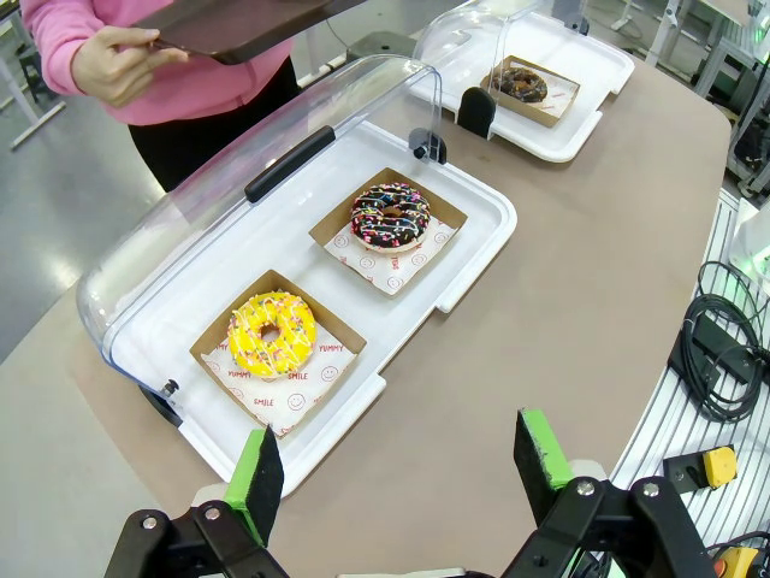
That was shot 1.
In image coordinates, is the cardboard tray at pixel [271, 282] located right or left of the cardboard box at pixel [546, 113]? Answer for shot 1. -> Left.
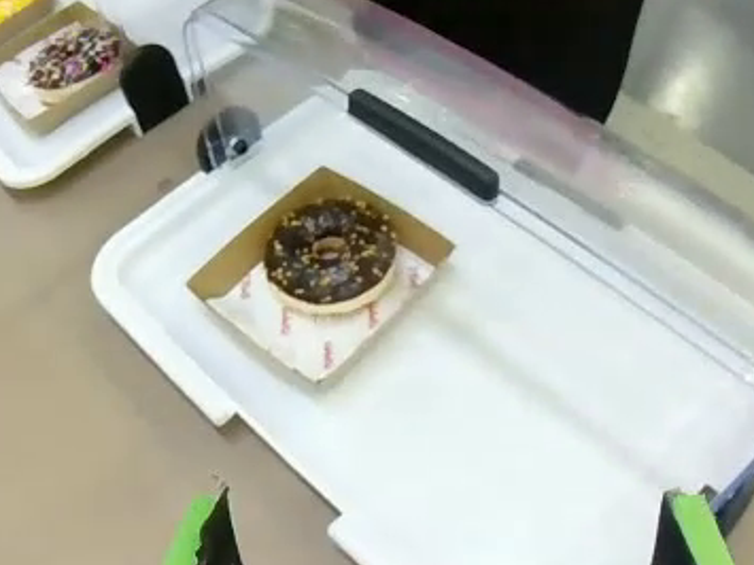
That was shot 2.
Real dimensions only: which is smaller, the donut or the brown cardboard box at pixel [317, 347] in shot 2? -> The donut.
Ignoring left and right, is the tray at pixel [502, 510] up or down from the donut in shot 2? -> Down.
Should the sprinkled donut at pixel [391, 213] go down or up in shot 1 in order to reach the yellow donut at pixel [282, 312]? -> Down.
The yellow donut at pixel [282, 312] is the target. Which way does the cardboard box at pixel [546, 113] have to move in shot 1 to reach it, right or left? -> Left.
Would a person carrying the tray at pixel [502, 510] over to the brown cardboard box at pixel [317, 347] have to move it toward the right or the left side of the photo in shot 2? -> Left.
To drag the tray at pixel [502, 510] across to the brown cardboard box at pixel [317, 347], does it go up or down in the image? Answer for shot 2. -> Up.
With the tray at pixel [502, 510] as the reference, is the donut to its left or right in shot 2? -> Left.
